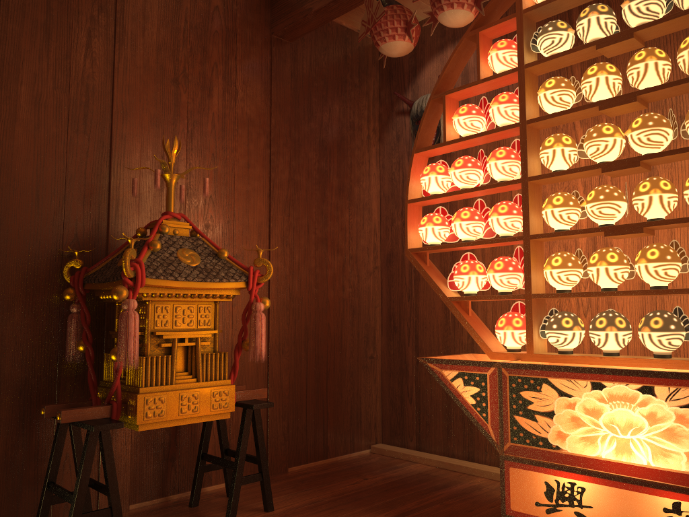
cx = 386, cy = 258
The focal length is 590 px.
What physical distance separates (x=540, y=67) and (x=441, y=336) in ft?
5.12

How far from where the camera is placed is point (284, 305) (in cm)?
310

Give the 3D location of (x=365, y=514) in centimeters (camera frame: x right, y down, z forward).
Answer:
(-8, 102, 237)

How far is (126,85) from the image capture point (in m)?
2.58

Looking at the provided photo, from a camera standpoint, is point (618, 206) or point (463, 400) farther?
point (463, 400)

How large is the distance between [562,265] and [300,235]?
1.56 meters

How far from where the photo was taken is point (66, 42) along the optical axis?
7.96 feet

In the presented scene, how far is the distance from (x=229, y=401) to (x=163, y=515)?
574 mm

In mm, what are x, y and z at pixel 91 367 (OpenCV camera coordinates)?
(-1099, 405, 2216)

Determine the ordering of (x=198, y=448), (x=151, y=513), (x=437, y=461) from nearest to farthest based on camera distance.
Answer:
(x=151, y=513)
(x=198, y=448)
(x=437, y=461)

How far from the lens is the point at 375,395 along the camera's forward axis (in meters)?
3.53

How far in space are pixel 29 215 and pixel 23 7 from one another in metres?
0.82

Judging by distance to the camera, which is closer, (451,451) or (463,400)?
(463,400)

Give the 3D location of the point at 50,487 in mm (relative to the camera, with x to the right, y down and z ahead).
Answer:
(-1179, 804, 2088)

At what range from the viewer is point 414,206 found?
2698 mm

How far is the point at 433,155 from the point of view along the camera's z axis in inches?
106

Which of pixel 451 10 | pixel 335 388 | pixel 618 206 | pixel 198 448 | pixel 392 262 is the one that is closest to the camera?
pixel 618 206

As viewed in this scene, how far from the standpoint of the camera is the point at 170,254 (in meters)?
2.19

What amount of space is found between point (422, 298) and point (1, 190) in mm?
2076

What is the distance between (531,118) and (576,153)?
0.24m

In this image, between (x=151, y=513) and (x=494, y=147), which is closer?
(x=151, y=513)

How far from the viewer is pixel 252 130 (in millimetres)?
3045

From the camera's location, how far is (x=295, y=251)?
3.19m
